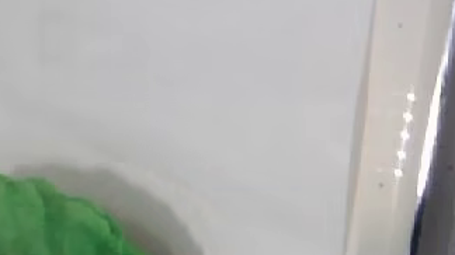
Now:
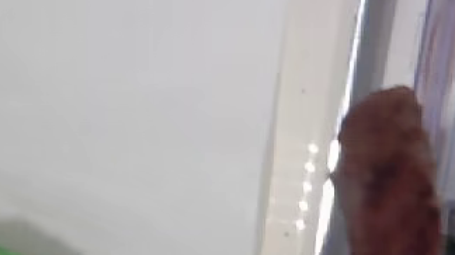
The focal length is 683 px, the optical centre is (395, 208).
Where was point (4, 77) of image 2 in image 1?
[82, 17]
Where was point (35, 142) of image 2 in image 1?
[116, 87]
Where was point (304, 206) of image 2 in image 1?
[401, 155]
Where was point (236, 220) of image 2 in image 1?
[326, 171]
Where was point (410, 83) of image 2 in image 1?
out of view
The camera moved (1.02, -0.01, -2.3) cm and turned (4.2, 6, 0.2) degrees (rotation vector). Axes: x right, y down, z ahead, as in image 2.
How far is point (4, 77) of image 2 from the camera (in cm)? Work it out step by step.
Same point in image 1: (82, 17)
Lens distortion: too large to triangulate
Depth ≈ 23.3 cm
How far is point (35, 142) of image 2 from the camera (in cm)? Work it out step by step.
Same point in image 1: (116, 87)
Lens distortion: small
Corrected for the turn = (116, 87) rotated by (-4.2, -6, -0.2) degrees = (32, 134)
Parallax in y = 134 - 142 = -8 px, too small to triangulate
Depth ≈ 23.5 cm
